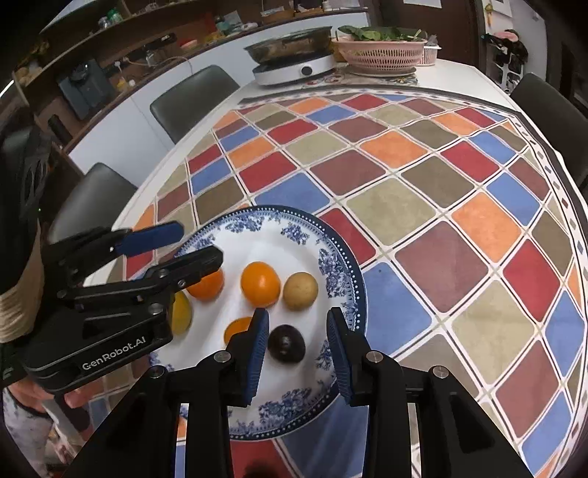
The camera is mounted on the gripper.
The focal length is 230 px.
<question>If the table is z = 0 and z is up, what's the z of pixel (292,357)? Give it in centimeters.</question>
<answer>2.0</answer>
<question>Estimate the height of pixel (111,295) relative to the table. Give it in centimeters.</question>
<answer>11.9</answer>
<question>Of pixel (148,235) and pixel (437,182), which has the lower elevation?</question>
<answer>pixel (437,182)</answer>
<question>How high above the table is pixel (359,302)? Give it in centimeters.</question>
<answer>1.5</answer>
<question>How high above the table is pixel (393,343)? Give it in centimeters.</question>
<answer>0.0</answer>
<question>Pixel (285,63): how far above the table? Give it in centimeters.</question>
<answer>6.7</answer>
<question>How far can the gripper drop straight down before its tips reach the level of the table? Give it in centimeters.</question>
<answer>4.5</answer>
